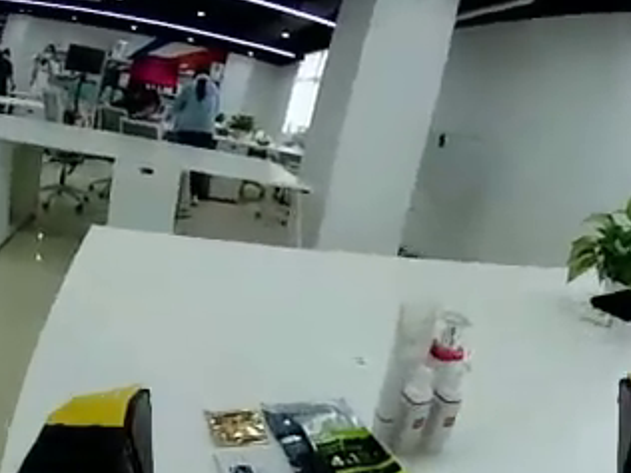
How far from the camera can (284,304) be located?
31.96 inches

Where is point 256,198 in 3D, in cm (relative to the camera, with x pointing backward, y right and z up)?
(-468.5, -66.2, 41.3)

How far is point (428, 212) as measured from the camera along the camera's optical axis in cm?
375.2

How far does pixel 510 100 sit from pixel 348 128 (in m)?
1.41

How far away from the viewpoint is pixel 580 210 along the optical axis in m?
2.40

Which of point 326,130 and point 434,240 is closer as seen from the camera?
point 326,130

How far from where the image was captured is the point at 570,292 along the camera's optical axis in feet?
4.18

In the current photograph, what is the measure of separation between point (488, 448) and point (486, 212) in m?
2.96

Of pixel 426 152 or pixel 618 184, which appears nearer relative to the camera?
pixel 618 184

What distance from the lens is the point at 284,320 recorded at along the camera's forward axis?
29.26 inches

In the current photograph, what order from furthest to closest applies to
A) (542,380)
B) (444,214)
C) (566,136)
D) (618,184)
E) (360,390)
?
(444,214)
(566,136)
(618,184)
(542,380)
(360,390)

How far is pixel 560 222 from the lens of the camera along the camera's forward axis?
2540 mm

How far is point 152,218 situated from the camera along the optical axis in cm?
222.4

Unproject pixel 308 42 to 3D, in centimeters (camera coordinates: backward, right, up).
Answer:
(-502.8, -14.5, 246.6)

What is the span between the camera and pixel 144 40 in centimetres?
540.3

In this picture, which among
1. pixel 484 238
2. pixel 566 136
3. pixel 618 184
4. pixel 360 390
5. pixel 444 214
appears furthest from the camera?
pixel 444 214

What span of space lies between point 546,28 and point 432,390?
336.6cm

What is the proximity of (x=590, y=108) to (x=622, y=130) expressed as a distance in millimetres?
311

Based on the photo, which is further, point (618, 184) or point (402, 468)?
point (618, 184)

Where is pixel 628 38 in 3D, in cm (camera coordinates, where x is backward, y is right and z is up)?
(-205.3, 209.4, 132.8)

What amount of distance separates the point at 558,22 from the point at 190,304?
3.32 meters

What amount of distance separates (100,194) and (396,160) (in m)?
2.84

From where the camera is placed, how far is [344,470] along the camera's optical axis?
398 millimetres
